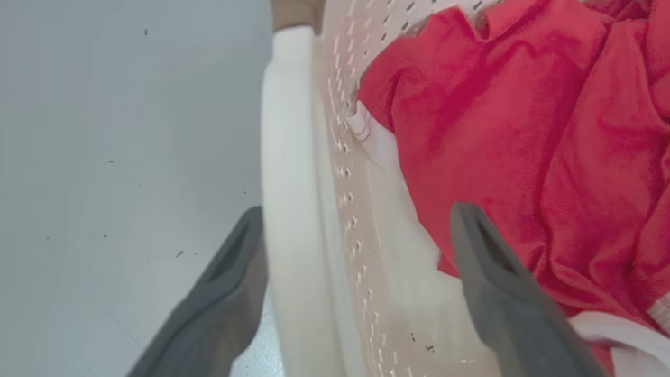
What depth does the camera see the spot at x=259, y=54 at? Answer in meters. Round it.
Around 0.22 m.
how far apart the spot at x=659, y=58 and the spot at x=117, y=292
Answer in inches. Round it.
roughly 11 in
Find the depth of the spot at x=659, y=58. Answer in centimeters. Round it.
17 cm.
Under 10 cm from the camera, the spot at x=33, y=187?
nope
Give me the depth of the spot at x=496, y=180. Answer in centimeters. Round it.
It's 20 cm away.
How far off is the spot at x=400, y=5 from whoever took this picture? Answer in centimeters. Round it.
Looks like 16 cm.
